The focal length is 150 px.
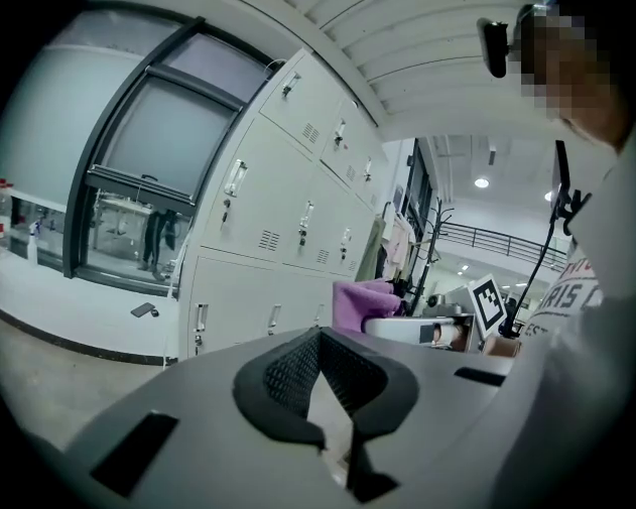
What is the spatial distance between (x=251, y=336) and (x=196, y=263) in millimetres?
365

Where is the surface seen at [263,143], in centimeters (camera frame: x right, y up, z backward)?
(-17.7, 35.9, -41.3)

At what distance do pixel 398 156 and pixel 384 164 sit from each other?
163.0cm

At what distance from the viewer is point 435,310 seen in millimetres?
185

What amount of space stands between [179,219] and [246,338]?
92.7 cm

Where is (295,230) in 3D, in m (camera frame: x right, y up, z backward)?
(-0.087, 0.095, -0.589)

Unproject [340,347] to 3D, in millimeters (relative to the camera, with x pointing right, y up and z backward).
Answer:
(13, -57, -84)

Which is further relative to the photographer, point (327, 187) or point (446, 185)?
point (446, 185)

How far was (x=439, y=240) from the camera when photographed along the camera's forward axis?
5363 mm

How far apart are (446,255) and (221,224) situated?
294.86 inches

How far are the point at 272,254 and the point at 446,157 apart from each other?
19.933ft

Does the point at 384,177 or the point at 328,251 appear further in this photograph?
the point at 384,177

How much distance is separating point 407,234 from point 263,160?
1.738 m

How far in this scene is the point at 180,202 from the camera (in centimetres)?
77.5

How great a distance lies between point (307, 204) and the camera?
599 millimetres

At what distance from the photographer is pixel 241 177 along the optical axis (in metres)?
0.403

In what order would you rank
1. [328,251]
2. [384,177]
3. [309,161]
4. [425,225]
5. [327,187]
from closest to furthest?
[309,161], [327,187], [328,251], [384,177], [425,225]

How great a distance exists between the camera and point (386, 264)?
1.600m

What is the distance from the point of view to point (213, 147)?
31.56 inches

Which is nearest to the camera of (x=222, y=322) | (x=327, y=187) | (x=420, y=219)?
(x=222, y=322)

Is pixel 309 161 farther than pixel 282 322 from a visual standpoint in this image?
No

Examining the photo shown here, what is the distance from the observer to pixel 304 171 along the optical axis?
54.9 cm

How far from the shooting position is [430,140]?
317.3 centimetres
